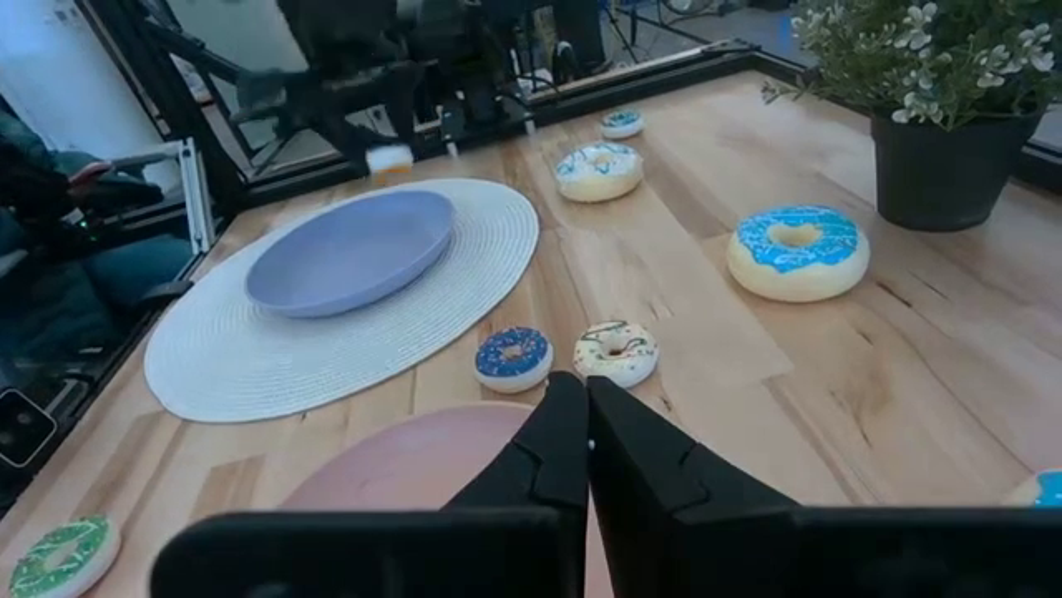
[request] Is the blue-iced donut at (515, 356) the wrong answer to 'which is more to the left in this image, the blue-iced donut at (515, 356) or the green donut at (50, 573)?'
[reply] Yes.
[request] Is the blue-iced donut at (515, 356) the wrong answer to 'which is more to the left in this image, the blue-iced donut at (515, 356) or the green donut at (50, 573)?'
[reply] Yes.
